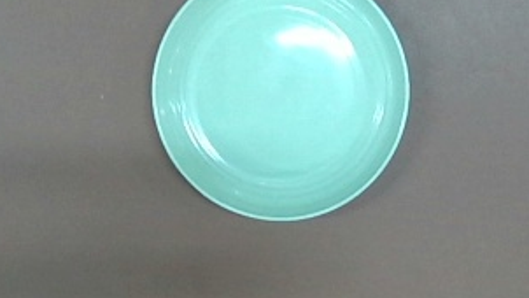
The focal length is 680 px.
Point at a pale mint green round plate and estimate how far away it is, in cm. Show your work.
Location: (279, 72)
Opposite edges: (153, 91), (409, 91)
Size in pixels = 409 - 153 = 256 px
Actual size: about 19.8 cm
Depth = focal length * actual size / size in pixels = 680 * 19.8 / 256 = 52.6 cm
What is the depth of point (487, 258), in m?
0.561
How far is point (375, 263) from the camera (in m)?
0.566
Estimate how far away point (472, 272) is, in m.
0.564
